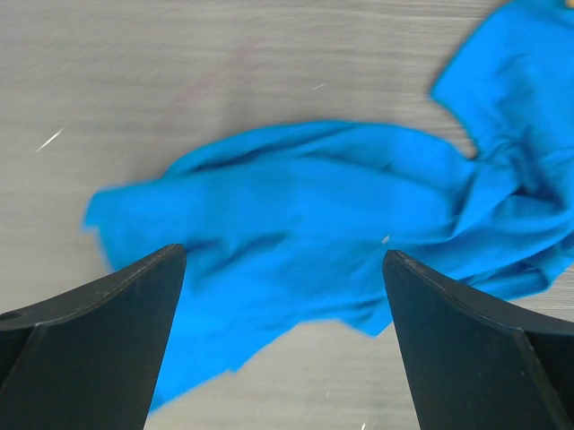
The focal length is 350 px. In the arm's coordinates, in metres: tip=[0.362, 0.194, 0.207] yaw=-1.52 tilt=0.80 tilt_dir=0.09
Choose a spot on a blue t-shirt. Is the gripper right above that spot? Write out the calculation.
Blue t-shirt: pixel (313, 210)
Spot straight below the gripper: (290, 223)
Offset right in the picture ≈ 0.020 m
Offset up in the picture ≈ 0.011 m
Picture right, in the arm's axes = (cos(yaw), sin(yaw)) = (cos(-1.52), sin(-1.52)) = (0.051, -0.999)
Picture up, in the arm's axes = (-sin(yaw), cos(yaw)) = (0.999, 0.051)
Move = offset right × picture right + offset up × picture up = 0.020 × (0.051, -0.999) + 0.011 × (0.999, 0.051) = (0.012, -0.019) m
Target = tip + move = (0.362, 0.194) + (0.012, -0.019) = (0.374, 0.175) m
Length of the move = √(0.012² + (-0.019)²) = 0.022 m
Lined up (within 0.02 m)? 0.022 ≥ 0.02, so no
